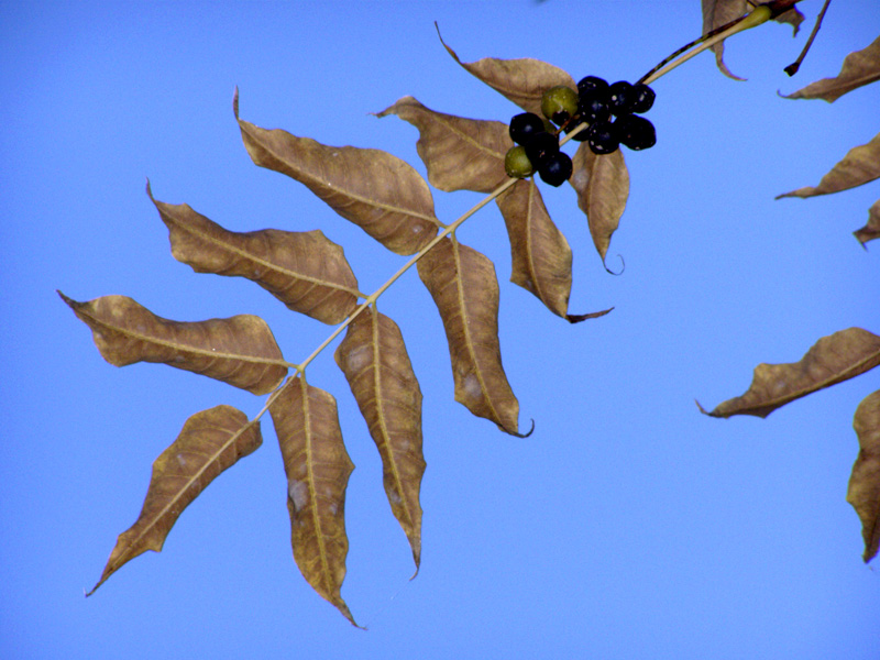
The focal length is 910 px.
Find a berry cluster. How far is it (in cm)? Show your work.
Location: (572, 117)
Opposite edges: (504, 160), (653, 97)
Size in pixels = √((653 - 504)² + (160 - 97)²) = 162 px
True size ≈ 4.9 cm
Distance from the camera = focal length × true size / size in pixels = 910 × 4.9 / 162 = 27.5 cm
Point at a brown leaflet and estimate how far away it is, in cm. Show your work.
Location: (389, 413)
Opposite edges: (365, 309), (418, 567)
Size in pixels = √((418 - 365)² + (567 - 309)²) = 263 px
True size ≈ 8.1 cm
Distance from the camera = focal length × true size / size in pixels = 910 × 8.1 / 263 = 28.0 cm
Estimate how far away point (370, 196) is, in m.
0.282
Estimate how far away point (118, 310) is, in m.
0.267
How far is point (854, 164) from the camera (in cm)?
27.4
